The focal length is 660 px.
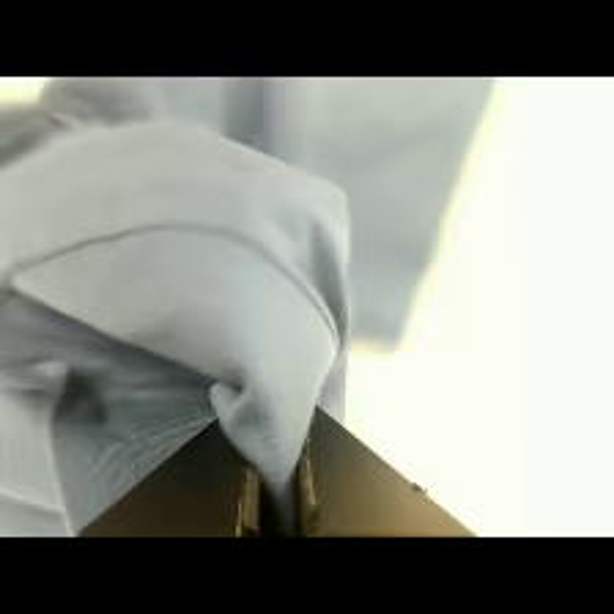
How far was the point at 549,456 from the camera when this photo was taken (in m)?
0.40

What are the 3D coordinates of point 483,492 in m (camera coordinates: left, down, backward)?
(-0.116, 0.103, -0.387)

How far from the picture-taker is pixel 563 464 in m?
0.41

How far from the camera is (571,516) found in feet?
1.32

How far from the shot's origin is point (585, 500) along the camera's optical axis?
16.05 inches

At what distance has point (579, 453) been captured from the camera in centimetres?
40.9

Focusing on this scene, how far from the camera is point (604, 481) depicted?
1.355ft

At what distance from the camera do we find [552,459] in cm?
40.3

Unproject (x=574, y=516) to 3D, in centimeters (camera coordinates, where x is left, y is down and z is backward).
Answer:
(-17.7, 12.2, -40.4)

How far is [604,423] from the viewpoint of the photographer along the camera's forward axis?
1.364 ft

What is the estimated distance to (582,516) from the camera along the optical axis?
0.41 m

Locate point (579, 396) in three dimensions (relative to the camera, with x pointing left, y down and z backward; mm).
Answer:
(-184, 49, -412)
